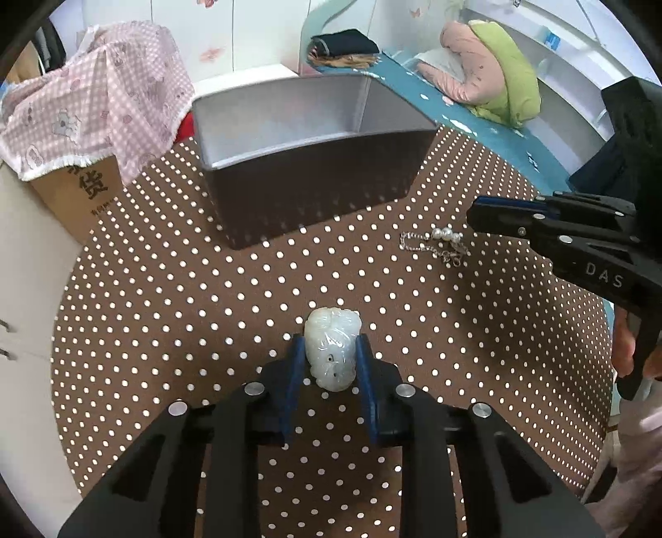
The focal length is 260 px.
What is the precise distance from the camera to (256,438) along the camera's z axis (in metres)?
0.06

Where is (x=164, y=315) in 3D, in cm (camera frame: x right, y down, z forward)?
(-10.4, 2.3, 13.3)

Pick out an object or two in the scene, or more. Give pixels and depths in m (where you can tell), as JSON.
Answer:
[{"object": "pale carved jade pendant", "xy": [333, 351], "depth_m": 0.123}, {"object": "pink checked cloth", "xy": [94, 95]}, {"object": "brown dotted tablecloth", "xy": [185, 290], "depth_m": 0.142}, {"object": "bracelet", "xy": [434, 245]}]

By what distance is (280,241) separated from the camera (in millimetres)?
165

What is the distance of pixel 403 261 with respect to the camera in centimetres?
17.0

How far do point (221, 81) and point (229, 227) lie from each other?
1307mm

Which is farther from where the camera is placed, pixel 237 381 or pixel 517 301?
pixel 517 301

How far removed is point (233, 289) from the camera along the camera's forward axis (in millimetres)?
146

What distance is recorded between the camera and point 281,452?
11.0 centimetres

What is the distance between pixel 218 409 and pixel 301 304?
0.09 meters

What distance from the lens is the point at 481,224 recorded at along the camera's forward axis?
0.459ft

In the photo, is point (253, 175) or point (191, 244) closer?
point (253, 175)

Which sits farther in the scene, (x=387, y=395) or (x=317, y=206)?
(x=317, y=206)

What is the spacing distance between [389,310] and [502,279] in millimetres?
107

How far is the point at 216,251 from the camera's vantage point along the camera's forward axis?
0.16 m

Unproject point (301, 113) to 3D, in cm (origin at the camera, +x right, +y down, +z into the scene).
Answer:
(-2.6, -13.8, 18.3)

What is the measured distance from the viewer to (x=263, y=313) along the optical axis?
14.3 centimetres

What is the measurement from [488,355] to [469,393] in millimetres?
31
